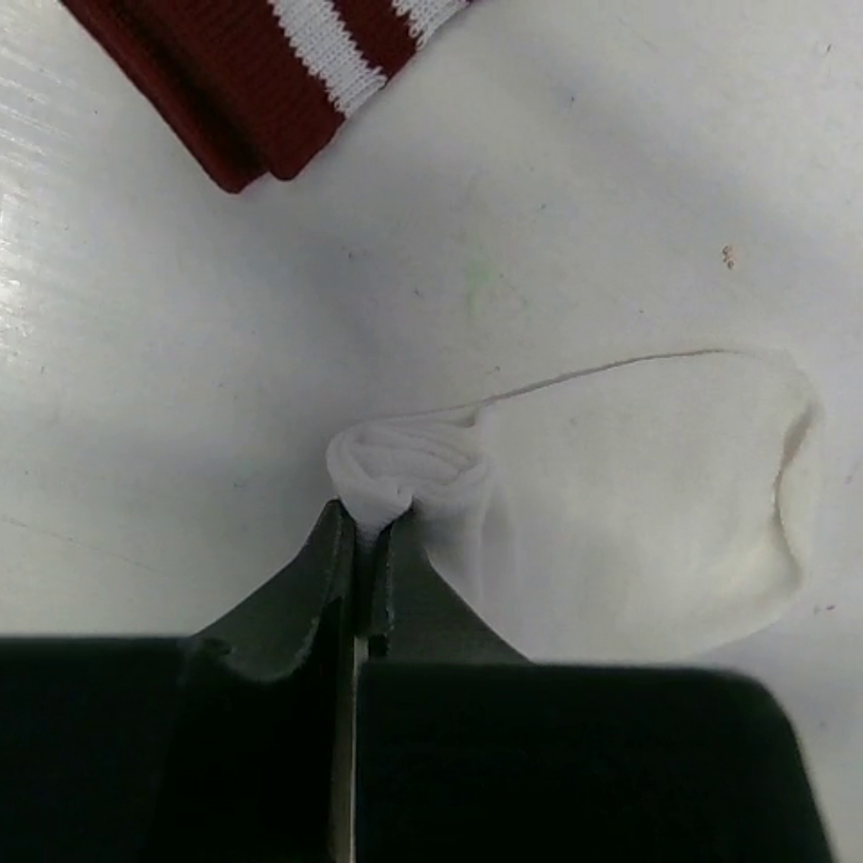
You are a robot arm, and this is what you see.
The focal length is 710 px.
What's the distance from my viewpoint to the sock at (615,511), in cm?
=> 18.8 cm
How far is the sock at (615,511) displaced sideways from the gripper fingers, in cm?
=> 6.2 cm right
